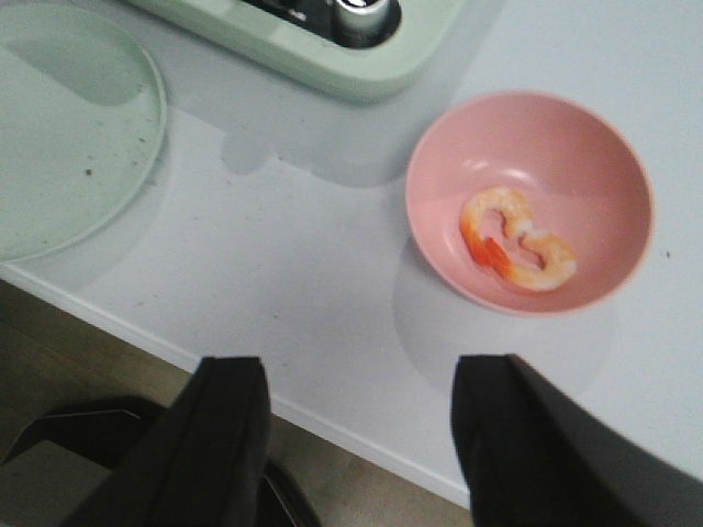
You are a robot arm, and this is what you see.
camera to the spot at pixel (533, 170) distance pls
About 343 mm
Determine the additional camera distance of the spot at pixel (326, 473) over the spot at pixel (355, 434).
About 745 mm
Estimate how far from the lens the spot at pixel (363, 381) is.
About 317 mm
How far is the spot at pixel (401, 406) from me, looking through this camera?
About 313 mm
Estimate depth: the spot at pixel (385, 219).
About 349 mm
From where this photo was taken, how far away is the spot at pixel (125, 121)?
About 357 mm
